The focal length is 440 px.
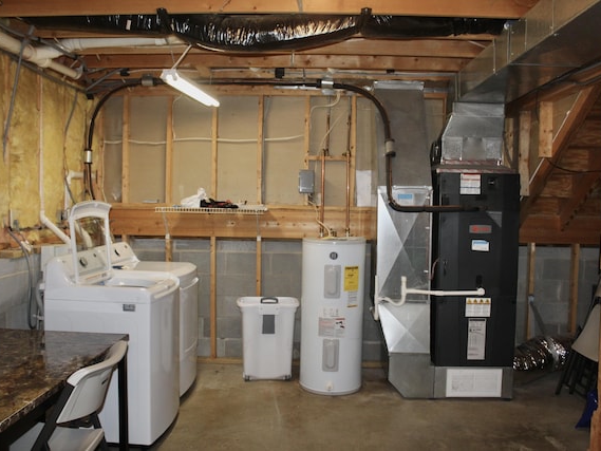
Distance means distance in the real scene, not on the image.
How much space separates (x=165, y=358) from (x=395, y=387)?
1.91 meters

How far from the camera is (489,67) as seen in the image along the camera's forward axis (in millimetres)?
2995

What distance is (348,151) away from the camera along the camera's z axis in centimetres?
415

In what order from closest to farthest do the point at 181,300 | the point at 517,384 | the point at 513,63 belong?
1. the point at 513,63
2. the point at 181,300
3. the point at 517,384

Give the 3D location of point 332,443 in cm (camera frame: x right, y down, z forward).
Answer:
(21, 142, 286)

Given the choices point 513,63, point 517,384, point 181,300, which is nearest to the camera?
point 513,63

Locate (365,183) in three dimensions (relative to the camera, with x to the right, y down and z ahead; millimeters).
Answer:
(620, -401, 4183)

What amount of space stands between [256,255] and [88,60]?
2.27m

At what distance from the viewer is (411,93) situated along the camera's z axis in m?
3.88

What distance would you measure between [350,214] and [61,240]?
2464 millimetres

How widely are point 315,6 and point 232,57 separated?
1.27 m

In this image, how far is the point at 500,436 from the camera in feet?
9.90

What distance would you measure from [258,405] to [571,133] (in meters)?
3.23

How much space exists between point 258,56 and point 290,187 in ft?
3.95

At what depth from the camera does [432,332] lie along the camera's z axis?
12.1 feet

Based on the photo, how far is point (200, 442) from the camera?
9.23 feet

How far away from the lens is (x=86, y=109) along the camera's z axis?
409 centimetres

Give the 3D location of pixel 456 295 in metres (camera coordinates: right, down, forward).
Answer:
(1.27, 0.57, 3.60)

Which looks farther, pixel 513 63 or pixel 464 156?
pixel 464 156

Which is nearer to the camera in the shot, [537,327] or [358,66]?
[358,66]

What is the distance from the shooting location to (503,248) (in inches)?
143

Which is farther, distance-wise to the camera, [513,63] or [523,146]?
[523,146]

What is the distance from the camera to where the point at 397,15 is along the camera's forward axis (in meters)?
2.74
